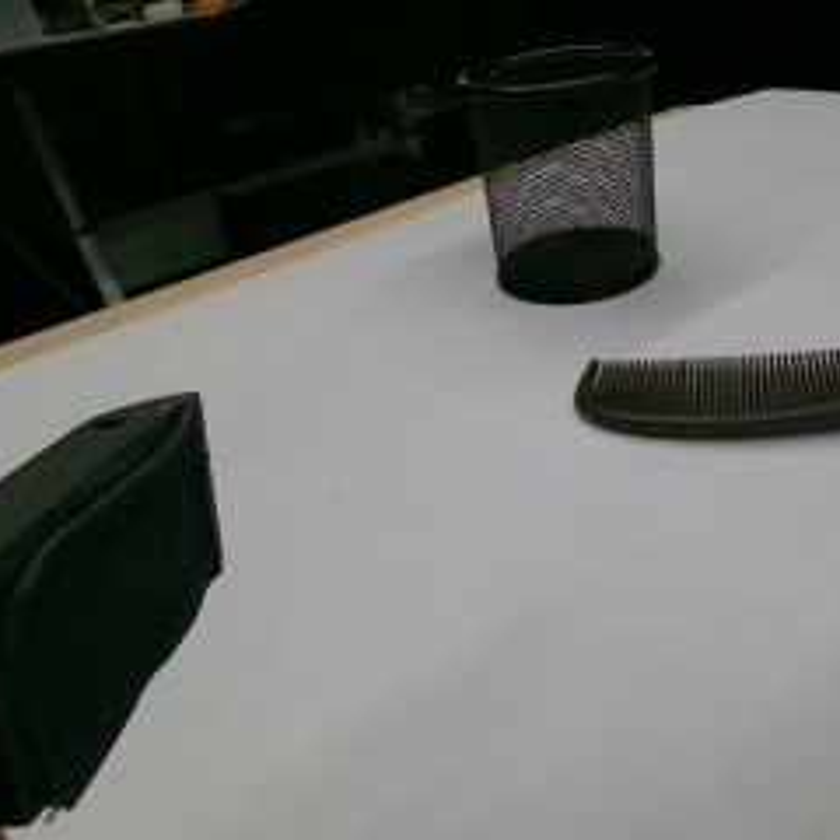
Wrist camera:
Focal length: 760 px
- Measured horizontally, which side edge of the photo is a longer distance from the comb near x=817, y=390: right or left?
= left
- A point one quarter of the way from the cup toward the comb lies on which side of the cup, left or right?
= right
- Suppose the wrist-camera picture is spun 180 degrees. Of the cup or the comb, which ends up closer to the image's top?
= the comb
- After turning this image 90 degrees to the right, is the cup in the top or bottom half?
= bottom
